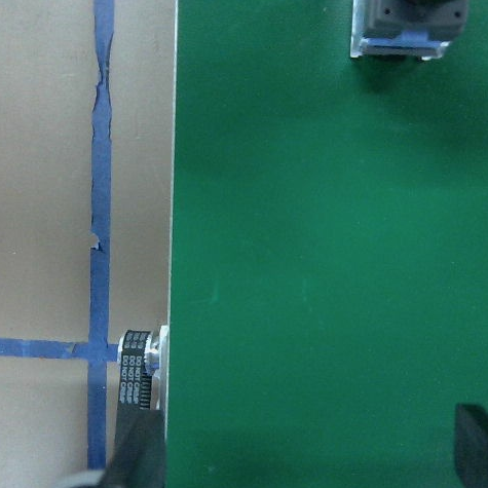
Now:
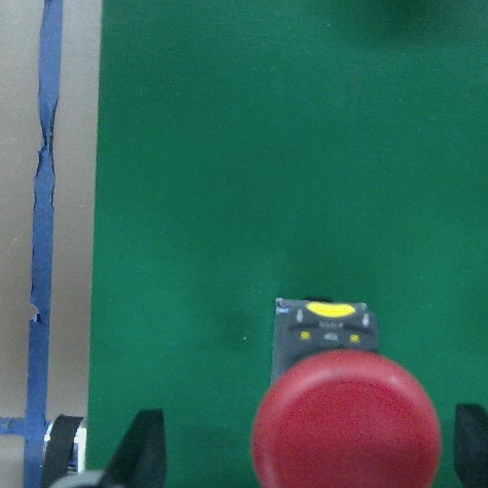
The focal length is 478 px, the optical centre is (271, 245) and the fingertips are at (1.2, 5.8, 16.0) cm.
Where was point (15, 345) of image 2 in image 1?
[78, 273]
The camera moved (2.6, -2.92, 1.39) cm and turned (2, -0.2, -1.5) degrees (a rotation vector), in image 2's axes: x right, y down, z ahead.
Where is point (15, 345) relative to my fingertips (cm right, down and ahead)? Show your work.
In image 1: (78, 273)
Lens distortion: small
Corrected for the turn = (78, 273) rotated by (-2, 0.2, 1.5) degrees = (79, 285)
Shift in x = 79 - 15 = 64 px
Pixels from centre = 79 - 271 = -192 px
Depth = (focal length * move right - pixels from centre * move ahead) / shift = (478 * 2.6 - (-192) * 1.39) / 64 = (1242.8 - (-266.88)) / 64 = 1509.68 / 64 = 23.6 cm
Right of the camera = (x - centre x) * depth / focal length = (15 - 271) * 23.6 / 478 = -12.6 cm
Down from the camera = (y - centre y) * depth / focal length = (345 - 245) * 23.6 / 478 = 4.9 cm
Offset = (right, down, depth) - fingertips = (-12.6, 4.9, 23.6) - (1.2, 5.8, 16.0) = (-13.8, -0.9, 7.6) cm
If I closed now, would that point be between the fingertips? no
